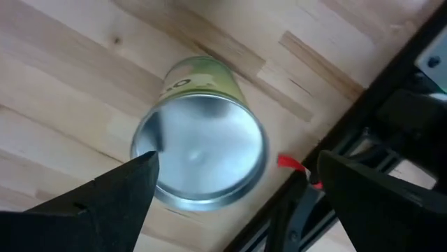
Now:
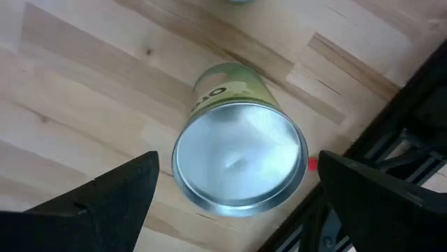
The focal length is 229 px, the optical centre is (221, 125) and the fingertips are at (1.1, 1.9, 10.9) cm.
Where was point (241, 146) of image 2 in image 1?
[206, 140]
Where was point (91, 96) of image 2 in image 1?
[52, 84]
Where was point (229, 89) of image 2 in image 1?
[193, 80]
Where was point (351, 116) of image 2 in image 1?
[319, 114]
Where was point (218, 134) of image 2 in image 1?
[182, 127]
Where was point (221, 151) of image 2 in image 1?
[185, 145]
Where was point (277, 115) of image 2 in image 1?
[240, 109]
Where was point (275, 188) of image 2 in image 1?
[238, 183]
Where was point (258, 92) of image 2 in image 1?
[224, 86]
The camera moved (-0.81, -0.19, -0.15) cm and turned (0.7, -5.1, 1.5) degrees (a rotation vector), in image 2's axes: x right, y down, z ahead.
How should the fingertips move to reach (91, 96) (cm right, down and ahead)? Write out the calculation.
In image 1: (52, 84)
Lens distortion: small
With the camera's turn undone = (52, 84) rotated by (-0.7, 5.1, -1.5) degrees = (81, 93)
Shift in x = 81 − 91 = -10 px
Pixels from centre = 81 − 221 = -140 px
Depth = (focal length × move right − pixels from centre × move ahead) ÷ shift = (229 × (-0.81) − (-140) × (-0.15)) ÷ (-10) = (-185.49 − 21) ÷ (-10) = -206.49 ÷ (-10) = 20.6 cm
Right of the camera ≈ -11.9 cm
Down from the camera ≈ -2.7 cm
From the fingertips = (right, down, depth) − fingertips = (-11.9, -2.7, 20.6) − (1.1, 1.9, 10.9) = (-13.0, -4.6, 9.7) cm
Is that point where the fingertips would close? no
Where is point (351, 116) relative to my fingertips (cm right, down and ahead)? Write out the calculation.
In image 1: (319, 114)
Lens distortion: small
With the camera's turn undone = (319, 114) rotated by (-0.7, 5.1, -1.5) degrees = (344, 113)
Shift in x = 344 − 351 = -7 px, too small to triangulate
Depth by eye ≈ 21.0 cm
Right of the camera = (x − centre x) × depth ÷ focal length = (351 − 221) × 21.0 ÷ 229 = 11.9 cm
Down from the camera = (y − centre y) × depth ÷ focal length = (116 − 125) × 21.0 ÷ 229 = -0.8 cm
From the fingertips = (right, down, depth) − fingertips = (11.9, -0.8, 21.0) − (1.1, 1.9, 10.9) = (10.8, -2.7, 10.1) cm
Is that point where the fingertips would close? no
